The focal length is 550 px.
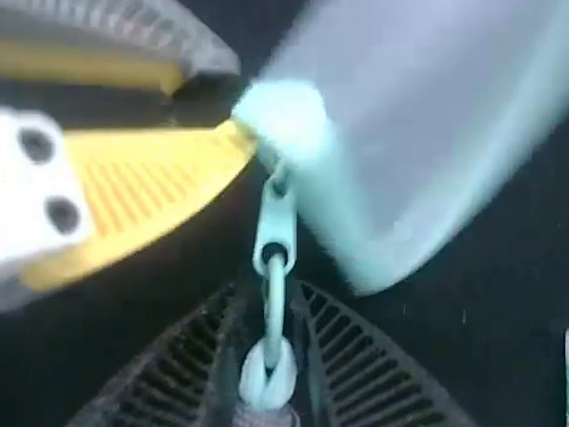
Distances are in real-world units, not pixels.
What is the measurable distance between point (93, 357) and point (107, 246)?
0.101 meters

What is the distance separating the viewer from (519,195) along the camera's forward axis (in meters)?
0.213

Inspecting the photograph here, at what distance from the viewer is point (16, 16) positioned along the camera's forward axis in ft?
0.373

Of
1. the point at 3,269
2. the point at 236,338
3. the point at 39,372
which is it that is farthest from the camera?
the point at 39,372

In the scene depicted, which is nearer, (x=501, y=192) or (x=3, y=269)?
(x=3, y=269)

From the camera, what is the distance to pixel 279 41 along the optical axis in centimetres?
20.2

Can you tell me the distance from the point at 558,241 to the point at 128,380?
18.2 cm

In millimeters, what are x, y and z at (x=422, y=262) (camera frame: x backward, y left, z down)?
(-205, -52, 19)

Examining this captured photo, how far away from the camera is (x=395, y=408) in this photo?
0.291 ft

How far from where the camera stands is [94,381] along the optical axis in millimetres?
187

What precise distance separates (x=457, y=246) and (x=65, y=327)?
0.142 m

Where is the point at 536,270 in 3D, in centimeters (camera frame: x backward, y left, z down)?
(-21.3, -10.1, 2.3)

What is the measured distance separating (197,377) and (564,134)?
18.6 cm

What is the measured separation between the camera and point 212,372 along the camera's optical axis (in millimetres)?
100

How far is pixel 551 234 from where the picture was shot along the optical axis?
21.5cm

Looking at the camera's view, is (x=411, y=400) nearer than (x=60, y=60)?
Yes

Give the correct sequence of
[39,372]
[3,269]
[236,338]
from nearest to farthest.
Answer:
[3,269], [236,338], [39,372]

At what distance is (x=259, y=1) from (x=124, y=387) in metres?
0.152

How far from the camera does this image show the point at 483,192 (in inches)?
8.26

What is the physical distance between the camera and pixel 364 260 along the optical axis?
20.1 cm

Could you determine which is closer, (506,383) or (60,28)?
(60,28)

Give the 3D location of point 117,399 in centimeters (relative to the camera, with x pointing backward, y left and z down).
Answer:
(-9.2, 2.7, 3.0)
